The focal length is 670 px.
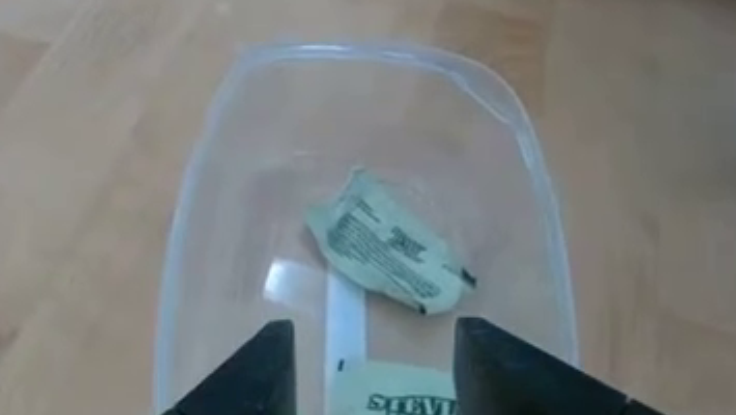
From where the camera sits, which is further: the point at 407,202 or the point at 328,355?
the point at 407,202

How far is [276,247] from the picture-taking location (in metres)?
0.207

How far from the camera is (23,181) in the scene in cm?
20.6

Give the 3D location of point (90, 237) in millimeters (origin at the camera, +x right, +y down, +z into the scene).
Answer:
(-85, 9, 199)

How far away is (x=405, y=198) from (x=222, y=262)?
0.207 feet

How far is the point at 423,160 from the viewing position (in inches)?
9.09

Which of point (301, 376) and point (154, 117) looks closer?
point (301, 376)

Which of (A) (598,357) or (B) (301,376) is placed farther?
(A) (598,357)

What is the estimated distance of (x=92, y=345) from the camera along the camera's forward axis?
7.13 inches

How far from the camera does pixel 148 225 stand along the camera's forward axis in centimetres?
20.5

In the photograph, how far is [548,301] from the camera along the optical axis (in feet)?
0.705

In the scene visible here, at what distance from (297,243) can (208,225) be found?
29mm

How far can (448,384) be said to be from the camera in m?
0.178

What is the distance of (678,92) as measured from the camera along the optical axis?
27.9 centimetres

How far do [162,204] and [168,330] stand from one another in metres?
0.044

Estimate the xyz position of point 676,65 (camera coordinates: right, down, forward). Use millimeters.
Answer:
(126, -58, 288)

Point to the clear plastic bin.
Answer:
(204, 196)

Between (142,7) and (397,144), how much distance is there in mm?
116
